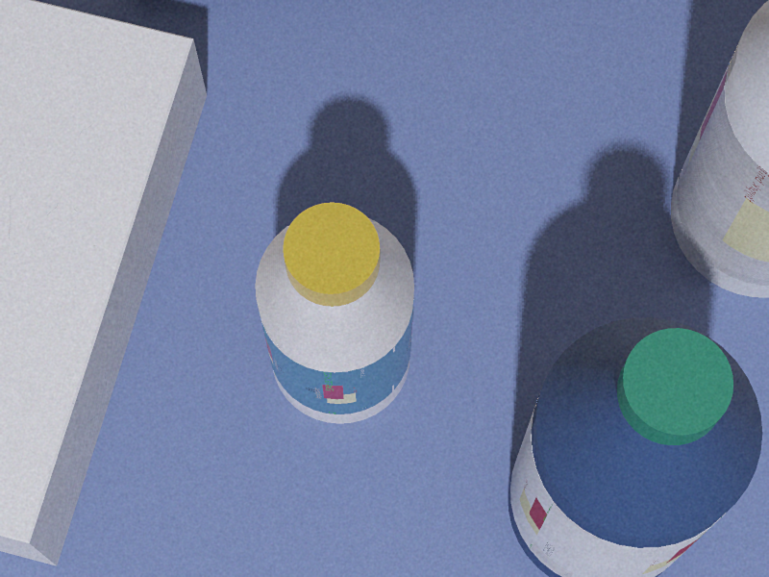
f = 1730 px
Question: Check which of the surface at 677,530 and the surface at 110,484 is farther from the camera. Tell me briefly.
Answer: It's the surface at 110,484.

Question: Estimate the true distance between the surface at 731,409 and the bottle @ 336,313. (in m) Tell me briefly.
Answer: Somewhere around 0.128 metres.

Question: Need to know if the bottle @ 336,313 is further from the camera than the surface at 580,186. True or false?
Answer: False

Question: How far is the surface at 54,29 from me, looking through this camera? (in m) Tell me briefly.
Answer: 0.637 metres from the camera.

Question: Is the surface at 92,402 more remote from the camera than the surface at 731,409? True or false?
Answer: True

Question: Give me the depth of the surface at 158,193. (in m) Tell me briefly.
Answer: I'd say 0.642 metres.

